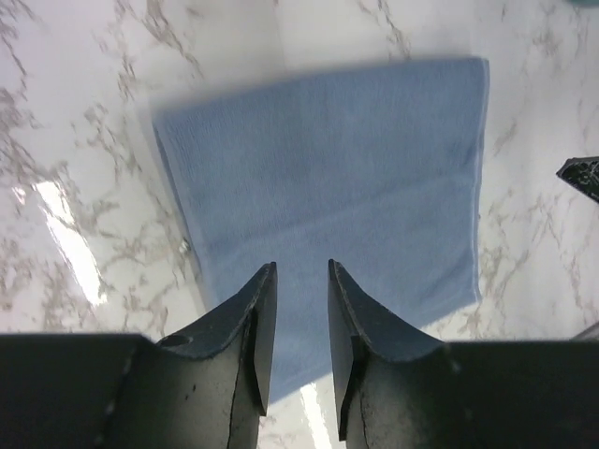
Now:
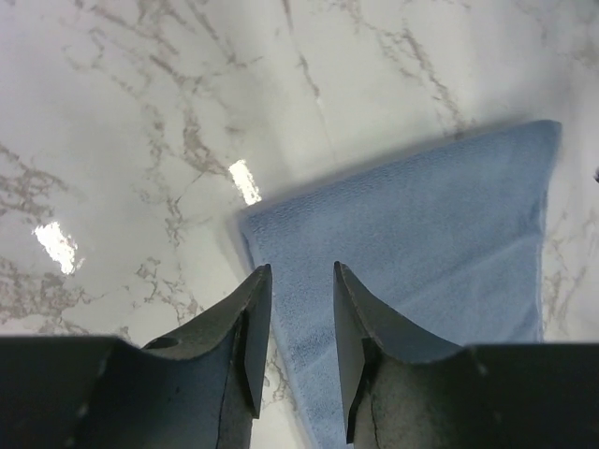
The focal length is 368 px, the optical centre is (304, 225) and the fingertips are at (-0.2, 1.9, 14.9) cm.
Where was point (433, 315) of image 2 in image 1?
[352, 239]
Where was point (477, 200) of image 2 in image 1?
[401, 130]
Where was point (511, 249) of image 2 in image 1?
[439, 186]
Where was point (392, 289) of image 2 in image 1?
[307, 204]
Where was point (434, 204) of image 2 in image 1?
[354, 126]
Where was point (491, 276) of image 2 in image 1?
[418, 211]
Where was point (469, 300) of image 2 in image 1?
[392, 231]
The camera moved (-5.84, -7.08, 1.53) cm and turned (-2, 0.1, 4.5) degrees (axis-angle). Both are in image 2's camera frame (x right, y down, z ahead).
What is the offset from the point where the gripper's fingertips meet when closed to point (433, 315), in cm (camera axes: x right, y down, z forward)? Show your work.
In image 1: (352, 239)
Lens distortion: small
Without the rotation = (352, 239) rotated by (2, -0.1, -4.5) degrees = (352, 222)
Parallax in y = 222 − 315 = -93 px
Pixels from centre = 222 − 225 = -3 px
Depth = (focal length × move down − pixels from centre × move ahead) / parallax = (368 × (-7.08) − (-3) × 1.53) / (-93) = (-2605.44 − (-4.59)) / (-93) = -2600.85 / (-93) = 28.0 cm
Right of the camera = (x − centre x) × depth / focal length = (433 − 304) × 28.0 / 368 = 9.8 cm
Down from the camera = (y − centre y) × depth / focal length = (315 − 225) × 28.0 / 368 = 6.8 cm
Offset = (right, down, depth) − fingertips = (9.8, 6.8, 28.0) − (-0.2, 1.9, 14.9) = (10.0, 4.9, 13.1) cm
If I closed now, would that point be between the fingertips? no
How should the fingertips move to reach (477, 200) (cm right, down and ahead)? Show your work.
In image 1: (401, 130)
Lens distortion: small
Without the rotation = (401, 130) rotated by (2, -0.1, -4.5) degrees = (393, 109)
Parallax in y = 109 − 200 = -91 px
Pixels from centre = 109 − 225 = -116 px
Depth = (focal length × move down − pixels from centre × move ahead) / parallax = (368 × (-7.08) − (-116) × 1.53) / (-91) = (-2605.44 − (-177.48)) / (-91) = -2427.96 / (-91) = 26.7 cm
Right of the camera = (x − centre x) × depth / focal length = (477 − 304) × 26.7 / 368 = 12.6 cm
Down from the camera = (y − centre y) × depth / focal length = (200 − 225) × 26.7 / 368 = -1.8 cm
Offset = (right, down, depth) − fingertips = (12.6, -1.8, 26.7) − (-0.2, 1.9, 14.9) = (12.8, -3.7, 11.8) cm
If I closed now, would that point be between the fingertips? no
